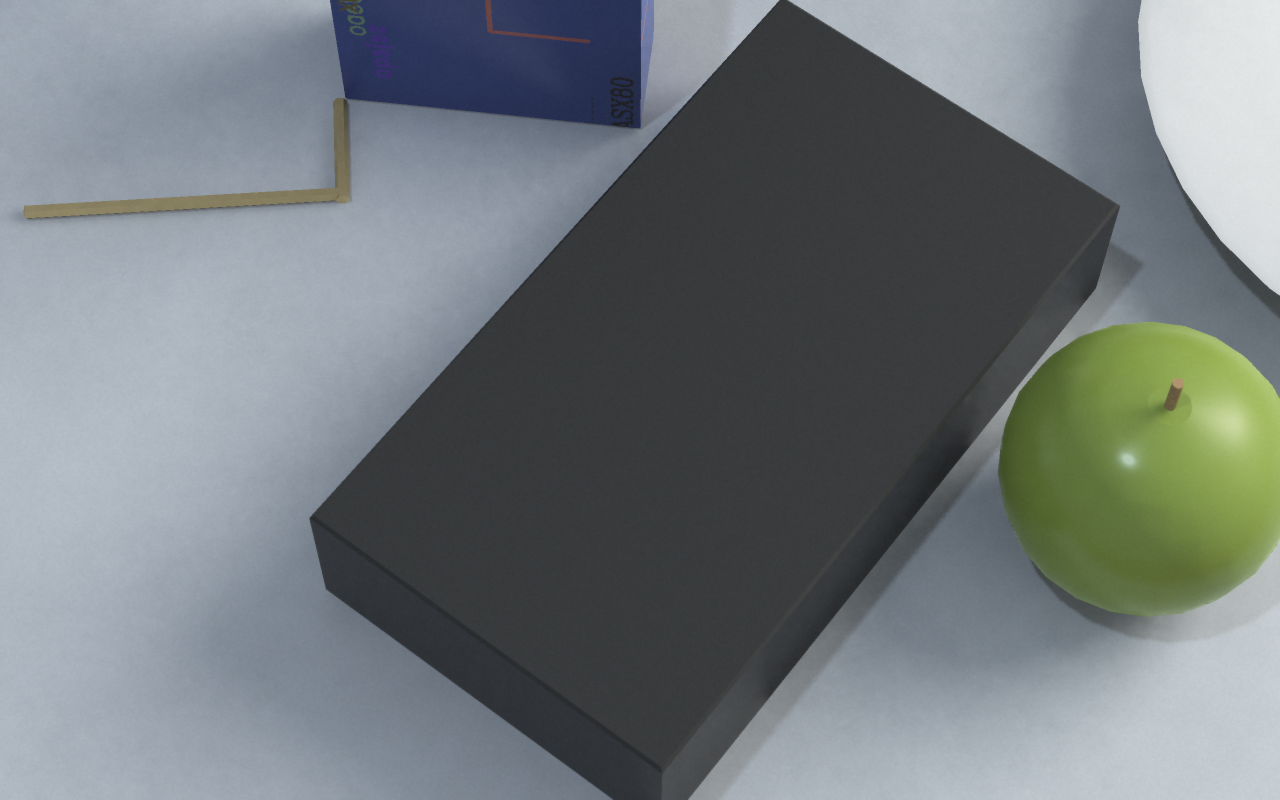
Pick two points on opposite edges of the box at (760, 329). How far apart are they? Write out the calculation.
Physical span ≈ 17.7 cm
Edge pixels: (470, 694), (945, 98)
Span in the image = √((945 − 470)² + (694 − 98)²) = 762 px
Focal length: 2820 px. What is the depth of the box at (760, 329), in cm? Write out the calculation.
Depth = focal length × physical span ÷ span in the image = 2820 × 17.7 ÷ 762 = 65.5 cm
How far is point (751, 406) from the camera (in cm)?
61.9
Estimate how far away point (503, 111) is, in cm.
70.0
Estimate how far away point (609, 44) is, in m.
0.669
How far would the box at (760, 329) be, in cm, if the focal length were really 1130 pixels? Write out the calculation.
Depth = focal length × physical span ÷ span in the image = 1130 × 17.7 ÷ 762 = 26.2 cm
